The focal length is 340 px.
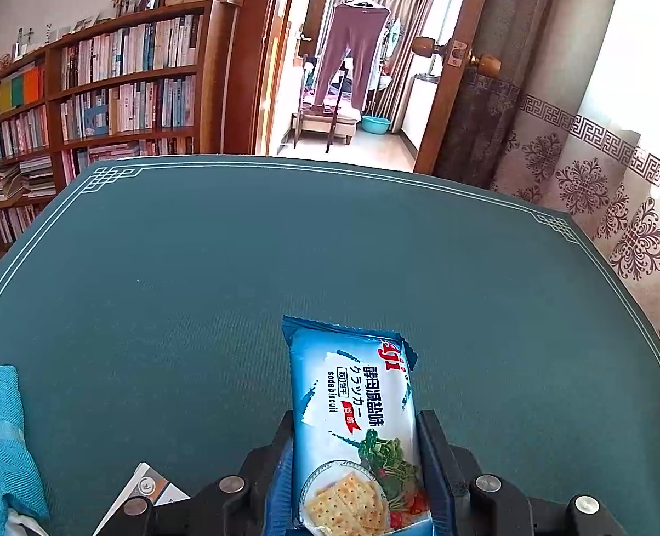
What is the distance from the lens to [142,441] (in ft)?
0.46

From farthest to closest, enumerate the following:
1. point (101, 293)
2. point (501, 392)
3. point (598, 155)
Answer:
point (598, 155) > point (101, 293) > point (501, 392)

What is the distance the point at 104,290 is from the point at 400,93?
14.331ft

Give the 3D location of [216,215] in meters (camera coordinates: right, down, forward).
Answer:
(-0.108, -0.053, 0.310)

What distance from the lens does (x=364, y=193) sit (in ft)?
1.24

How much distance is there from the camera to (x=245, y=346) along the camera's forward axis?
0.651 ft

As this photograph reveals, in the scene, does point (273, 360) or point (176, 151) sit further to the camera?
point (176, 151)

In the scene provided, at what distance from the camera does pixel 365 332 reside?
0.13m

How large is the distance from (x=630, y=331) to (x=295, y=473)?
40.1 centimetres

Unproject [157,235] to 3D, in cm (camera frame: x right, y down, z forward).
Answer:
(-15.5, -3.5, 27.6)

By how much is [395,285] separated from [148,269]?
197 mm

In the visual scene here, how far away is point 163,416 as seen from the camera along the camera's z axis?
0.15m

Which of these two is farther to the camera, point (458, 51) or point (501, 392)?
point (458, 51)

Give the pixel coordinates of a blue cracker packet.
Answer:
(356,440)

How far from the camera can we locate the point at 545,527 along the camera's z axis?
4.8 cm

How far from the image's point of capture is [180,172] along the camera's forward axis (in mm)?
378

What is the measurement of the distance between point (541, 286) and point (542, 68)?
669 mm

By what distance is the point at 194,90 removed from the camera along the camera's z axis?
1068mm

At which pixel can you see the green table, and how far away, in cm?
(169, 286), 23.0 cm
